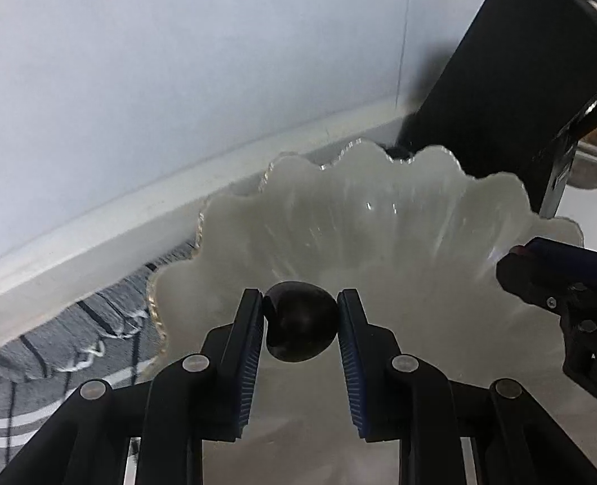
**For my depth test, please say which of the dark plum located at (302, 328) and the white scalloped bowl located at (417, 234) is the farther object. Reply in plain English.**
Of the two, the dark plum located at (302, 328) and the white scalloped bowl located at (417, 234), the farther is the white scalloped bowl.

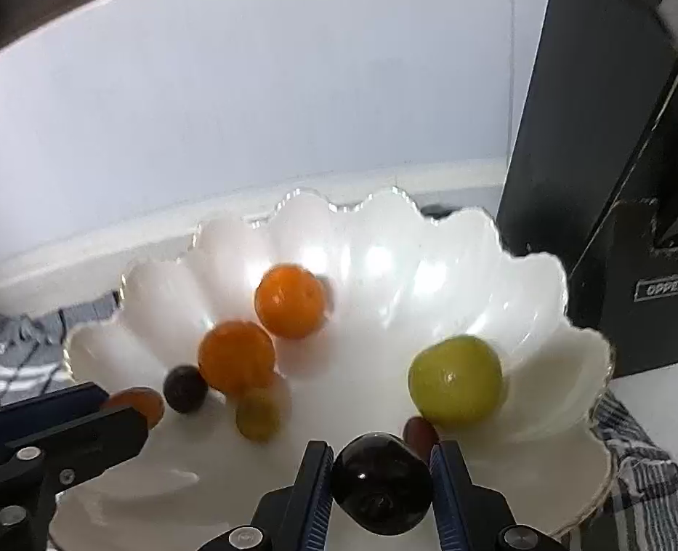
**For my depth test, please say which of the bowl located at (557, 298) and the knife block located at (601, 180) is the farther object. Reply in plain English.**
Of the two, the bowl located at (557, 298) and the knife block located at (601, 180), the farther is the bowl.

